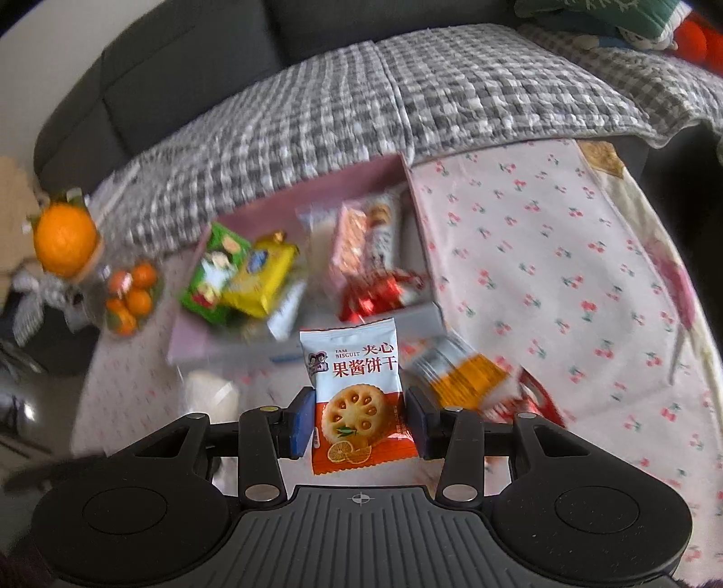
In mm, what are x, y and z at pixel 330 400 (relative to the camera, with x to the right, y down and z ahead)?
(-13, 35, 134)

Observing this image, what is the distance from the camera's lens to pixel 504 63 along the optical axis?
0.348m

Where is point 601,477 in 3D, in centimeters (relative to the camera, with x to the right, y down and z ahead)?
(5.0, 3.5, 5.2)

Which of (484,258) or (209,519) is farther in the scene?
(484,258)

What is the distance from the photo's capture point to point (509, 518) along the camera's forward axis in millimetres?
47

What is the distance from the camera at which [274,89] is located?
0.572 metres

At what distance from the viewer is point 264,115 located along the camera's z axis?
18.23 inches

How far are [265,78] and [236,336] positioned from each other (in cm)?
70.1

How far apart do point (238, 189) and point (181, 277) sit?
148 millimetres

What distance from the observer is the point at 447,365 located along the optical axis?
22.5 cm

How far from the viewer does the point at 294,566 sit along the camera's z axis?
3.9cm

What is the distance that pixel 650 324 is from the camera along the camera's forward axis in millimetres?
193

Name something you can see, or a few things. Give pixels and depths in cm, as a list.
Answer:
- jam biscuit packet (354, 394): 13.4 cm

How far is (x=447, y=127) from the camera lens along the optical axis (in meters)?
0.334

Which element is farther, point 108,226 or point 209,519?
point 108,226

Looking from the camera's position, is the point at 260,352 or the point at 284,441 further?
the point at 260,352

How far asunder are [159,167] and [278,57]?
0.397m

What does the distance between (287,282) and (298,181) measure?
14.3cm
